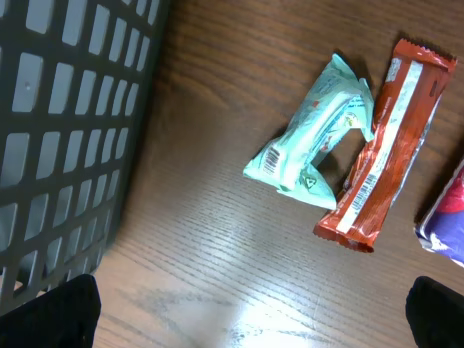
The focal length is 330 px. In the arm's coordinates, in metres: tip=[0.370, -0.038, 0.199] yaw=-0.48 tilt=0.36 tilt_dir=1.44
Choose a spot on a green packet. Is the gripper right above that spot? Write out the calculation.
Green packet: at (335, 108)
Where the gripper would land: (279, 190)
Error right in the image ~ 0.042 m
Error up in the image ~ 0.069 m
Image right, in the arm's axes = (cos(yaw), sin(yaw)) = (cos(-0.48), sin(-0.48)) = (0.887, -0.462)
Image up, in the arm's axes = (-sin(yaw), cos(yaw)) = (0.462, 0.887)
Move = error right * image right + error up * image up = 0.042 * (0.887, -0.462) + 0.069 * (0.462, 0.887) = (0.069, 0.042) m
Goal = tip + move = (0.370, -0.038) + (0.069, 0.042) = (0.439, 0.004) m
Length of the move = sqrt(0.069**2 + 0.042**2) = 0.081 m
Lined up (within 0.02 m)? 0.081 >= 0.02, so no
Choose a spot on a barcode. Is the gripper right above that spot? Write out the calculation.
Barcode: at (273, 154)
Where the gripper would land: (279, 190)
Error right in the image ~ -0.004 m
Error up in the image ~ 0.034 m
Image right, in the arm's axes = (cos(yaw), sin(yaw)) = (cos(-0.48), sin(-0.48)) = (0.887, -0.462)
Image up, in the arm's axes = (-sin(yaw), cos(yaw)) = (0.462, 0.887)
Move = error right * image right + error up * image up = -0.004 * (0.887, -0.462) + 0.034 * (0.462, 0.887) = (0.012, 0.032) m
Goal = tip + move = (0.370, -0.038) + (0.012, 0.032) = (0.382, -0.006) m
Length of the move = sqrt(0.012**2 + 0.032**2) = 0.034 m
Lined up (within 0.02 m)? 0.034 >= 0.02, so no
